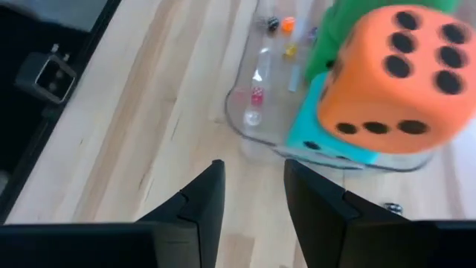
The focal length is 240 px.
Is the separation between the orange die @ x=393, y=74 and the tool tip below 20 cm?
yes
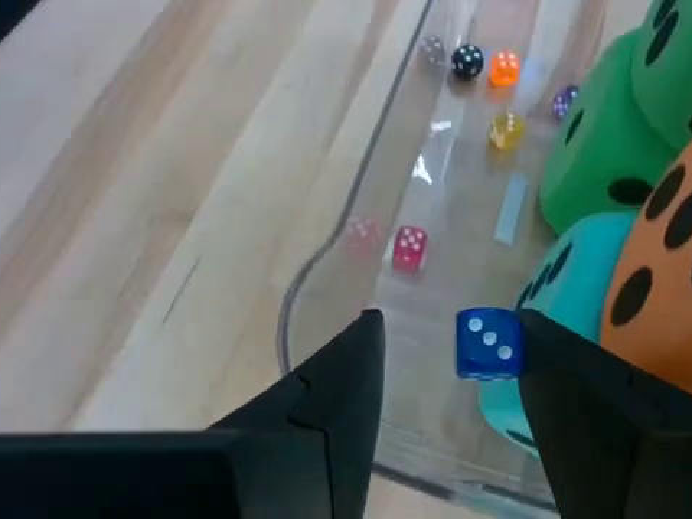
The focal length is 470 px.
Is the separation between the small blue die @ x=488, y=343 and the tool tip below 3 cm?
yes
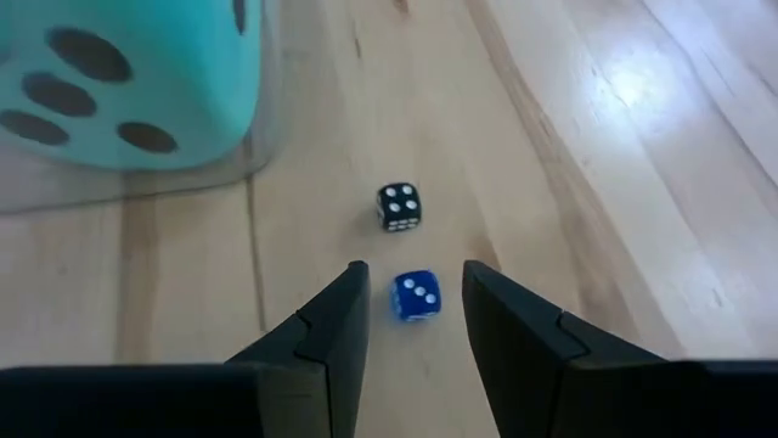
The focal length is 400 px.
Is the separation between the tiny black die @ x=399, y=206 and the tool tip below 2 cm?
no
